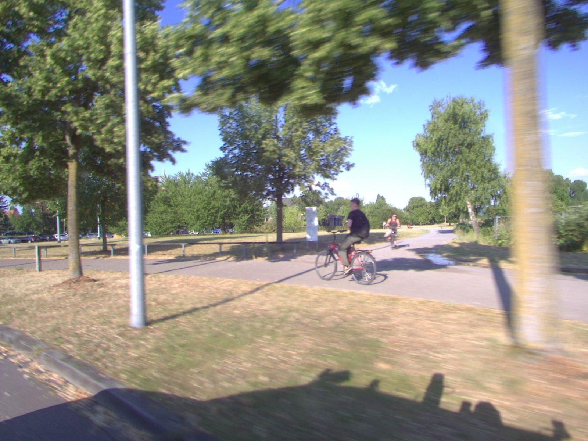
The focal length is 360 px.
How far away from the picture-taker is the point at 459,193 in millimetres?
29795

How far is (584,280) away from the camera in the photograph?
743 cm

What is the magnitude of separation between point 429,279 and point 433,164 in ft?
80.8

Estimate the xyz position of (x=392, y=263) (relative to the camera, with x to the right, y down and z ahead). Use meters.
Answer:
(3.13, 1.32, 11.37)

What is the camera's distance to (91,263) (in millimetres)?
16027

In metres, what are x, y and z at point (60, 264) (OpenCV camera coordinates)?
(-10.09, 1.85, 15.92)

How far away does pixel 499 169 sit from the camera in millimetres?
28905

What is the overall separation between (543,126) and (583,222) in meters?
15.2

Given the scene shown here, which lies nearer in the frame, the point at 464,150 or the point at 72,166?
the point at 72,166

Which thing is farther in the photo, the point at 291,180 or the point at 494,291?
the point at 291,180

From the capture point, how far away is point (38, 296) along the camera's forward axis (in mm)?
8015

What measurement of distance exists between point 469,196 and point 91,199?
27.3 metres

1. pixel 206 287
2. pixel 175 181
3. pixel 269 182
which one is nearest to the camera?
pixel 206 287

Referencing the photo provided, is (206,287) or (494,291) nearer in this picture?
(494,291)

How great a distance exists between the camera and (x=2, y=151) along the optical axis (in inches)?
562

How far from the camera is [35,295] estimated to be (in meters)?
8.10

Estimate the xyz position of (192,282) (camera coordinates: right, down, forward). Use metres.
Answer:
(-2.64, 1.55, 9.53)

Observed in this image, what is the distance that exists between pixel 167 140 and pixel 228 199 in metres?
36.6

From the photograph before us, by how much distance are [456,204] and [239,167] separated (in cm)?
2219

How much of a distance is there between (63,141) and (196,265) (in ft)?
18.3

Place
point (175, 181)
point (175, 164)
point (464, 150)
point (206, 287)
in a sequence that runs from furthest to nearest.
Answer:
point (175, 181)
point (464, 150)
point (175, 164)
point (206, 287)

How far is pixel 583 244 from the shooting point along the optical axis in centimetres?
1482

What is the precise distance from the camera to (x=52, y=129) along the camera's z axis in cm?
835
